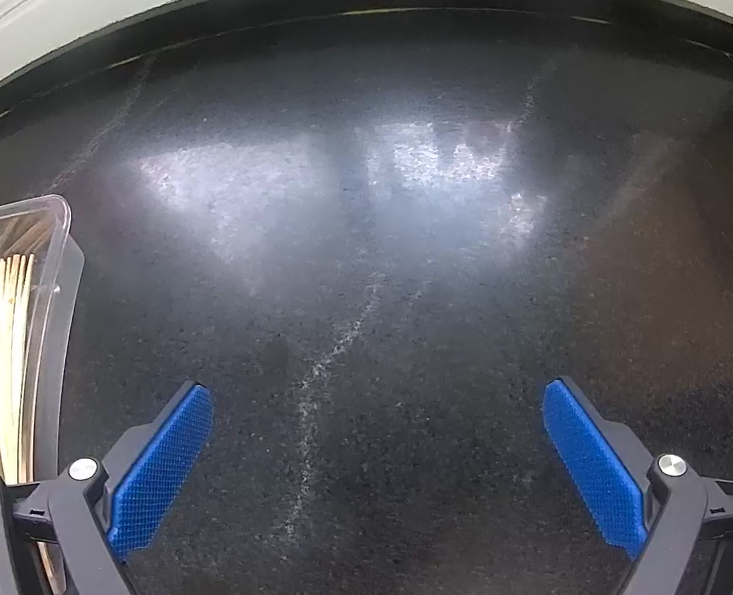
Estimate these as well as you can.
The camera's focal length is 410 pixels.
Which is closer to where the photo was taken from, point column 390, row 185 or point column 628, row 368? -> point column 628, row 368
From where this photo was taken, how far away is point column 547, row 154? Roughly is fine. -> ~0.22 meters
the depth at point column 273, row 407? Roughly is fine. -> ~0.19 meters
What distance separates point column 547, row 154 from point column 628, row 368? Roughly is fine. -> ~0.13 meters
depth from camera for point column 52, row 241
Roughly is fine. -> ~0.18 meters
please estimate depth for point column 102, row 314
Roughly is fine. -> ~0.21 meters
